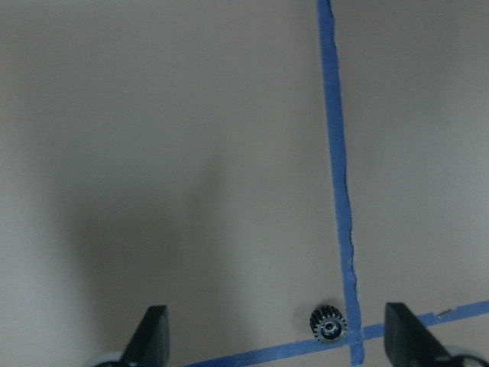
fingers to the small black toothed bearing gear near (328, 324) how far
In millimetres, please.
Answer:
about 83mm
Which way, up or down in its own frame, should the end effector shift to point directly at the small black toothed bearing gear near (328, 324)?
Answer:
down
